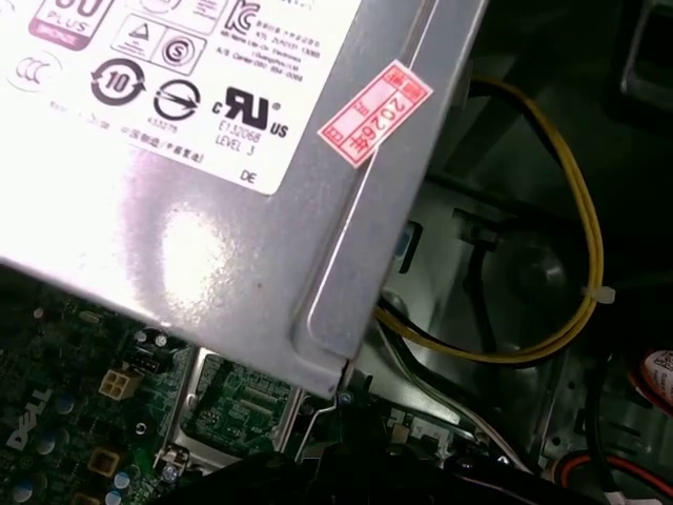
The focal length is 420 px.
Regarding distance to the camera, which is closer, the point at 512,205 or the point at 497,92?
the point at 497,92

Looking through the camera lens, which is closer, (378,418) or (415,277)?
(378,418)

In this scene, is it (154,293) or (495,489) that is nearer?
(154,293)

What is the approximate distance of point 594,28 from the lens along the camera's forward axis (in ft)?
0.354

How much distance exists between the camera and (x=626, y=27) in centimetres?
6.2

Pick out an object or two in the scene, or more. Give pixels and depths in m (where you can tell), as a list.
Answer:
- yellow cable [594, 263]
- grey power supply box [210, 231]: 0.050 m

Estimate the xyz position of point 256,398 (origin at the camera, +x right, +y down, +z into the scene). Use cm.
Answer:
(-3.6, 6.2, 18.2)

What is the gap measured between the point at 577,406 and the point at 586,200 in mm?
114

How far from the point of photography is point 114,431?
0.581 feet

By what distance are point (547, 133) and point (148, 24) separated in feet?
0.363

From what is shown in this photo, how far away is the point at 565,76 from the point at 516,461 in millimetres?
145

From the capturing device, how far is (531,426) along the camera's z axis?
7.48 inches

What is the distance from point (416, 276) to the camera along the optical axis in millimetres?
204

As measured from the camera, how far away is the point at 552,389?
192mm

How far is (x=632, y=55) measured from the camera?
59 millimetres

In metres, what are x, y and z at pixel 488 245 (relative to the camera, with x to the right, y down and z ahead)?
(0.076, -0.006, 0.208)

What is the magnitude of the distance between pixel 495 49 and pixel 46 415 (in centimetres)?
22.3

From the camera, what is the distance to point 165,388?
18.1cm
